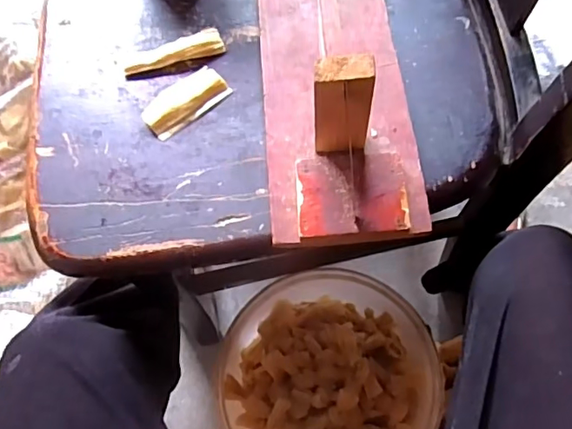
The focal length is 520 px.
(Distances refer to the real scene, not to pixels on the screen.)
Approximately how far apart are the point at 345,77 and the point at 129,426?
264 mm

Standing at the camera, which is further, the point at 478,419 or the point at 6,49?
the point at 6,49

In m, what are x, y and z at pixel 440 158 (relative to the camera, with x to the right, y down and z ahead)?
(0.126, -0.046, 0.417)

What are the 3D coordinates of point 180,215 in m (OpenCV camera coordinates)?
(-0.081, 0.001, 0.415)

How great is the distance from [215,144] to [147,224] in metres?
0.085

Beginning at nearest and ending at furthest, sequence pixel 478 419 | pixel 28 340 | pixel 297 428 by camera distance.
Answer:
pixel 478 419 → pixel 28 340 → pixel 297 428

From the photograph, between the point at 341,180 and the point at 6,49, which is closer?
the point at 341,180

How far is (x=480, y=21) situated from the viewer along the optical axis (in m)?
0.483

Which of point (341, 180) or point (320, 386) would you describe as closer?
point (341, 180)

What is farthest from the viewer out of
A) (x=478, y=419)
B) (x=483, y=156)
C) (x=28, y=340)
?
(x=483, y=156)

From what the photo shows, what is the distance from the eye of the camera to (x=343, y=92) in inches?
13.28

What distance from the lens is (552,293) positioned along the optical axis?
13.33 inches

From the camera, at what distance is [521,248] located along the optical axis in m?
0.374

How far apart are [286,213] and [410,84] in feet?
0.546

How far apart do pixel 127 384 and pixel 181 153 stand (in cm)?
18.1

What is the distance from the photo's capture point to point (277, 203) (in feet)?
1.312

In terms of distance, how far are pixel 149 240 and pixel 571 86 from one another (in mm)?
320

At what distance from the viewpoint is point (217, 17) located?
0.494 metres

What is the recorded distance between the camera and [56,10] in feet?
1.674

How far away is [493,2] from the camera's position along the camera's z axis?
0.459 metres

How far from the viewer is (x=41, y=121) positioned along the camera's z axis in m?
0.461

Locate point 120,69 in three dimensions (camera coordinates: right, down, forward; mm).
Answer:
(-147, -130, 478)

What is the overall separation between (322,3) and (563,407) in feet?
1.238
